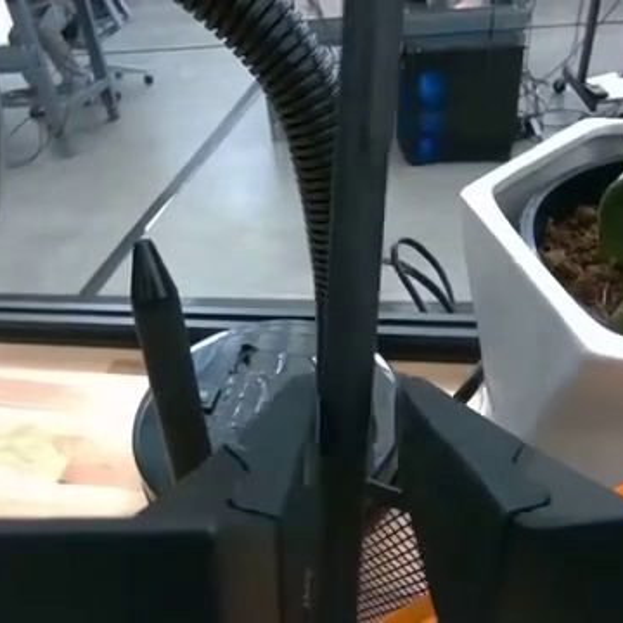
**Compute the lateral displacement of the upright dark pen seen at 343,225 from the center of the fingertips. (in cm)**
left 0.5 cm

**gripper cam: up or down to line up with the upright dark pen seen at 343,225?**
up

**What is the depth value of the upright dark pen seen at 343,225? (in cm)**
about 9.4 cm

